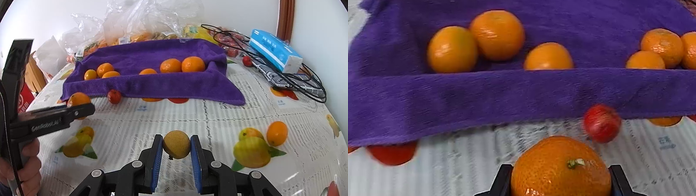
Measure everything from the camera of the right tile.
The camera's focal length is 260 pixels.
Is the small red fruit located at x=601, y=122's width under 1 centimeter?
No
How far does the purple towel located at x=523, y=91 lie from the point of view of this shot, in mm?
About 144 millimeters
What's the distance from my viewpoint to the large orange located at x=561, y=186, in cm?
About 8.9 centimeters
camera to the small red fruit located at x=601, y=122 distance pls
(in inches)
About 6.1 inches
